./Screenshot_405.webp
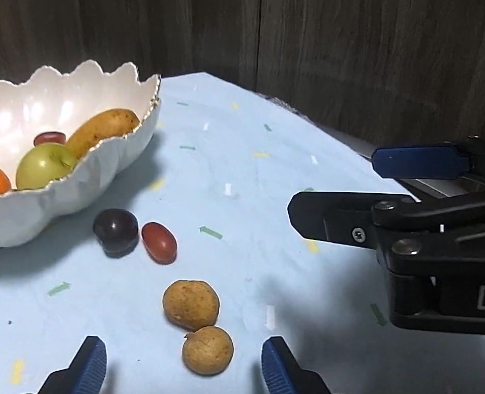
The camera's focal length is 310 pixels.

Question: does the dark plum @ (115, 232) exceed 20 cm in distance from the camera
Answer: No.

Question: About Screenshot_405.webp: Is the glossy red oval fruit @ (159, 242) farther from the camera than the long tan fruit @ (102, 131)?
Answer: No.

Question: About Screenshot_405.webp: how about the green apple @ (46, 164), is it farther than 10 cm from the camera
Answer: Yes.

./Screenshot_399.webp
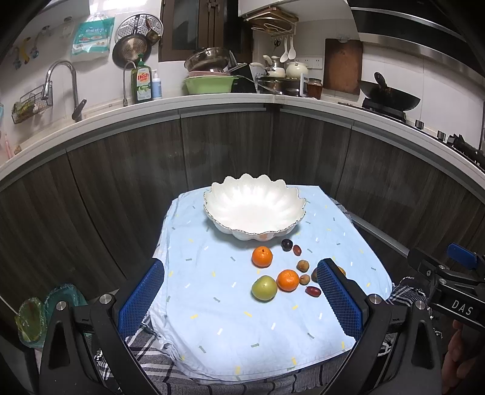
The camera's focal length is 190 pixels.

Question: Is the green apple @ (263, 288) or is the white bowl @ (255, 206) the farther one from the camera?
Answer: The white bowl is deeper.

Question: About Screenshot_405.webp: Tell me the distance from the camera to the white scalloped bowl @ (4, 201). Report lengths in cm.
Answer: The camera is 11.4 cm from the white scalloped bowl @ (4, 201).

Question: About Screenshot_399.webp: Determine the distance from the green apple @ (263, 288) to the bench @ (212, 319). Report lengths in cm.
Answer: My estimate is 11.0 cm.

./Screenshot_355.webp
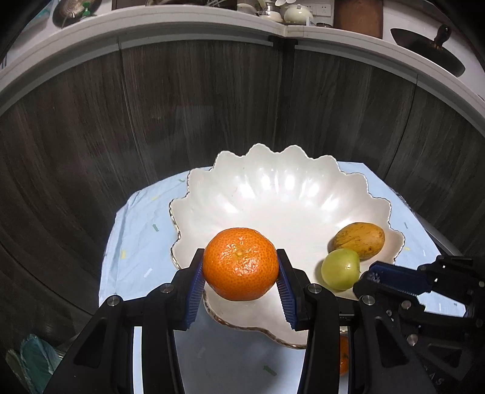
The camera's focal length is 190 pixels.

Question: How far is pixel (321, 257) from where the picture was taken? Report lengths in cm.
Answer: The camera is 21.5 cm from pixel (321, 257).

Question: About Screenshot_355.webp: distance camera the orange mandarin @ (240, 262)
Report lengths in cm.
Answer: Looks like 8.8 cm.

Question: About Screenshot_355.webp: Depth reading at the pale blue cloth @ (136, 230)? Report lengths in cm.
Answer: Close to 23.9 cm.

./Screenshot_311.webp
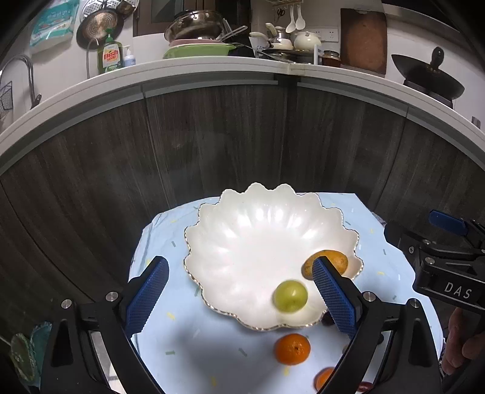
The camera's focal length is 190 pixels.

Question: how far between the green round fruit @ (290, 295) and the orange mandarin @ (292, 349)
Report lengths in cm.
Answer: 7.3 cm

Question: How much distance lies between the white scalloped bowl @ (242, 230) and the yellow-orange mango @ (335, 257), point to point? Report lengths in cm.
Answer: Roughly 17.8 cm in a straight line.

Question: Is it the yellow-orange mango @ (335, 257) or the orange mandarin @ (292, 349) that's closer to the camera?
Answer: Should be the orange mandarin.

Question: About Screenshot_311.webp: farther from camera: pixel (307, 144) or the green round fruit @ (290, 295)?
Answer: pixel (307, 144)

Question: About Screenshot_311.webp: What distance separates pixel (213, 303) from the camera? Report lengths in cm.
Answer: About 19.9 cm.

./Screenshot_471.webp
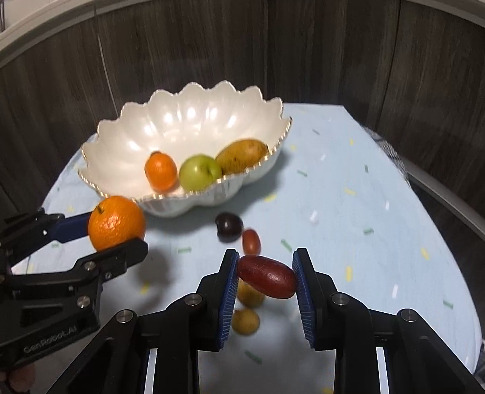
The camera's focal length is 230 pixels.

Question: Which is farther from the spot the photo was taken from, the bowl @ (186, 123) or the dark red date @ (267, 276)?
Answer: The bowl sits farther back.

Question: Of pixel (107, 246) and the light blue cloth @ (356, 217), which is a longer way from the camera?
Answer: The more distant is the light blue cloth @ (356, 217).

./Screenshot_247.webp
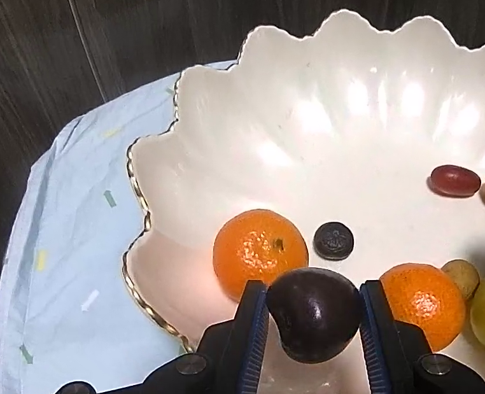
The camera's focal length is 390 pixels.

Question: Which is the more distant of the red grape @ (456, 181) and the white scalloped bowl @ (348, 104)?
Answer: The white scalloped bowl is the more distant one.

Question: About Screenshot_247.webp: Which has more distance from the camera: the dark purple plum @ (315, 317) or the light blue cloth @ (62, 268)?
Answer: Probably the light blue cloth.

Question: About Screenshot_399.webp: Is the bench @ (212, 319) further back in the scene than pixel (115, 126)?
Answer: No.

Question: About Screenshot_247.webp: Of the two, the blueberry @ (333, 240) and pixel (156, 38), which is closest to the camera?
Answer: The closer one is the blueberry @ (333, 240).

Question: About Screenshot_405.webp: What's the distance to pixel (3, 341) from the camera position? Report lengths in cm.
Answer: The depth is 11.7 cm.

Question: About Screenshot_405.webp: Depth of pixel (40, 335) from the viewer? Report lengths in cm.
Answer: 12.5 cm or so.

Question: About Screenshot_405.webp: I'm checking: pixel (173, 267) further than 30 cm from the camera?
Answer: No.

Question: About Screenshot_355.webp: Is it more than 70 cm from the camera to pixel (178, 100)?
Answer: No.

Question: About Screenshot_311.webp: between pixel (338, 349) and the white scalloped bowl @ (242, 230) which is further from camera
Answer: The white scalloped bowl @ (242, 230) lies farther out.

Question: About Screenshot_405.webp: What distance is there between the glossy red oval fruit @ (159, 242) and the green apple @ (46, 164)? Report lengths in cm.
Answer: roughly 9.1 cm

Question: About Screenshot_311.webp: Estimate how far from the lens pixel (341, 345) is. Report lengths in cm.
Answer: Its depth is about 18.5 cm.

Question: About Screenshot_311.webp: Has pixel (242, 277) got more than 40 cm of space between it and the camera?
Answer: No.

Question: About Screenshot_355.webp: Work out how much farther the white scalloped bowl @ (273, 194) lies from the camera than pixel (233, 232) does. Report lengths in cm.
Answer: Looks like 18.7 cm.

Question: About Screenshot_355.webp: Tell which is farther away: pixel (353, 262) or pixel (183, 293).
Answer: Pixel (353, 262) is further away.

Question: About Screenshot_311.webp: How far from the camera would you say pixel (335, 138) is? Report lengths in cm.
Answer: Somewhere near 46.0 cm.

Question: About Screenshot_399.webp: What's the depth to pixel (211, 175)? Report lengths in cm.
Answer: The camera is 73.3 cm from pixel (211, 175).

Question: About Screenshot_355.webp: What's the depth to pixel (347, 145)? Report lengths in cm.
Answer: 42.7 cm from the camera.

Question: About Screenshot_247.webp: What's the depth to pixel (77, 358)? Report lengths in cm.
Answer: Approximately 18.5 cm.

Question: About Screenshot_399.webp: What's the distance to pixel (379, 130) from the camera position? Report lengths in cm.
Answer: The camera is 43.3 cm from pixel (379, 130).

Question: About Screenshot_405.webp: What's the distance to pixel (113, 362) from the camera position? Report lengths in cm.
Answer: Looks like 12.2 cm.

